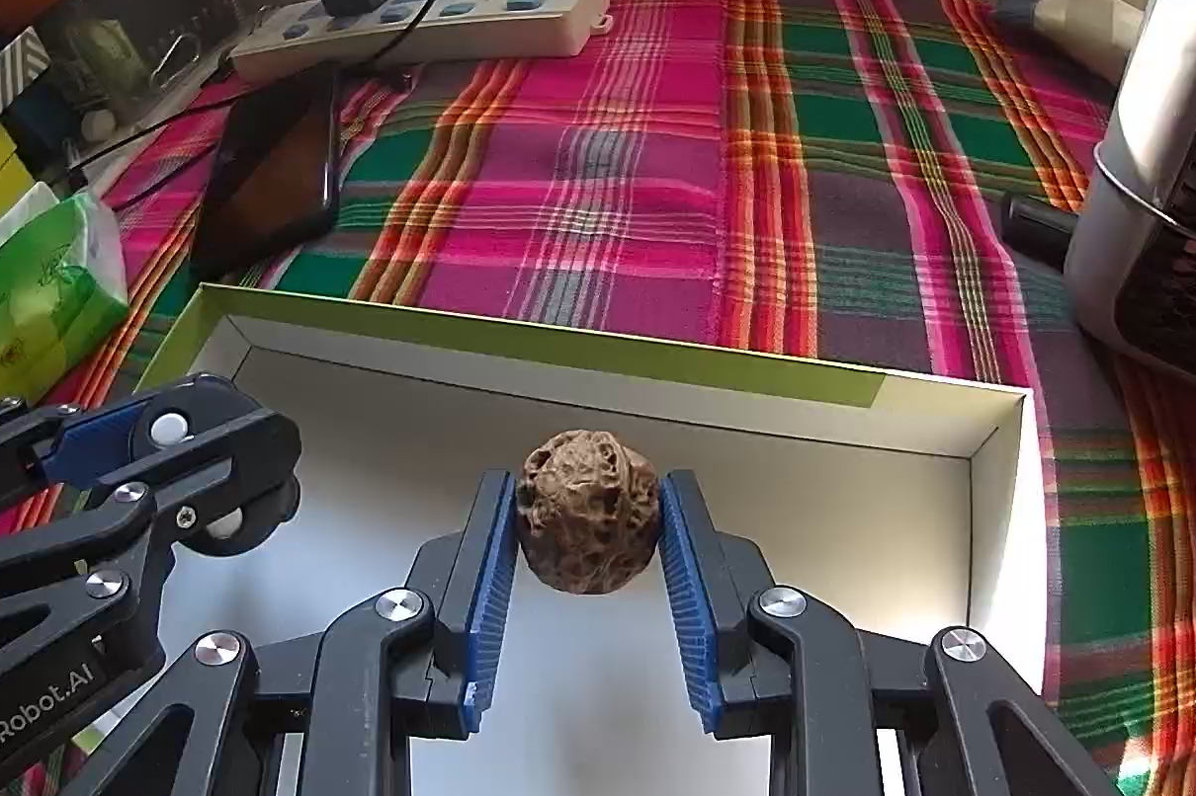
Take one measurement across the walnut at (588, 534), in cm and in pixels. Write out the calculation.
Physical size ≈ 3.2 cm
Edges: (588, 430), (588, 595)
Size in pixels = 595 − 430 = 165 px
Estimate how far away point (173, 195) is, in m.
0.281
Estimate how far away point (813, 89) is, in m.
0.250
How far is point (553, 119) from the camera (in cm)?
25.3
